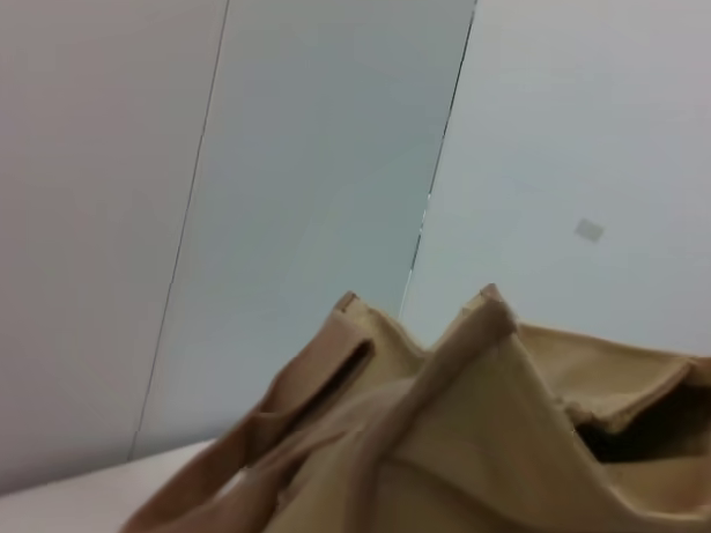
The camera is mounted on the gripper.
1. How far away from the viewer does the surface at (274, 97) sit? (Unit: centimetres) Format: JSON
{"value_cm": 58.4}
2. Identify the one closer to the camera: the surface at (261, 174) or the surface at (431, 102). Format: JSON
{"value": "surface at (261, 174)"}
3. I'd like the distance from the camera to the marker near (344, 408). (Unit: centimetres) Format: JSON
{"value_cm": null}
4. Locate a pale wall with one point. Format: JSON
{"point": [330, 139]}
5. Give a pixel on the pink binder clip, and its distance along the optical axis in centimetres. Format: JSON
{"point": null, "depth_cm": null}
